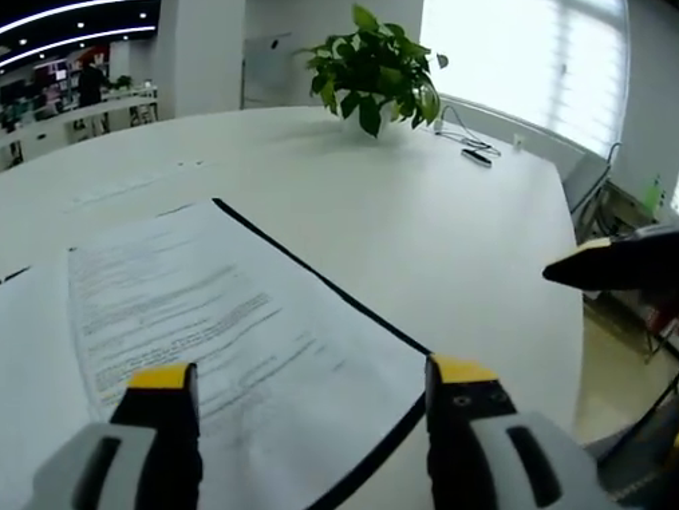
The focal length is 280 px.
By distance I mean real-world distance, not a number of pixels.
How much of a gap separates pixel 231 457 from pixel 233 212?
0.854 feet

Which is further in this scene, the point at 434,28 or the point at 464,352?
the point at 434,28

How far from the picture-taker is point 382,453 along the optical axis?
0.125 metres

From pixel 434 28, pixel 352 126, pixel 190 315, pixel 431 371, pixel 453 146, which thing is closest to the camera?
pixel 431 371

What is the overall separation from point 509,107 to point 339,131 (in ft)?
5.721

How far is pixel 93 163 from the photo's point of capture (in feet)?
1.334

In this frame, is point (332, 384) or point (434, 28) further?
point (434, 28)

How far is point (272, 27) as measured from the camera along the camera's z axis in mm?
2480

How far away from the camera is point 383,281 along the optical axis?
24.5cm

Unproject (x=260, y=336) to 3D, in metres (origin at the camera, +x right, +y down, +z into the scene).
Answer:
(-0.048, 0.052, 0.167)

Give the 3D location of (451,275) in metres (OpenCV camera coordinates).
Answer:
(0.112, 0.021, 0.265)

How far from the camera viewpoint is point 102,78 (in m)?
2.335

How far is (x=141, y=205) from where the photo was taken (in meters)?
0.293

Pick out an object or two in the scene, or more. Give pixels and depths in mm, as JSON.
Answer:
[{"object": "open black paper-filled folder", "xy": [229, 316], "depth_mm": 176}]

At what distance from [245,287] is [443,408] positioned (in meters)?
0.164

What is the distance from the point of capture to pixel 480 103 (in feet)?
5.759

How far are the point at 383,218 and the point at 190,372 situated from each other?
0.954 ft

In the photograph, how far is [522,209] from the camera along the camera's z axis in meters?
0.464
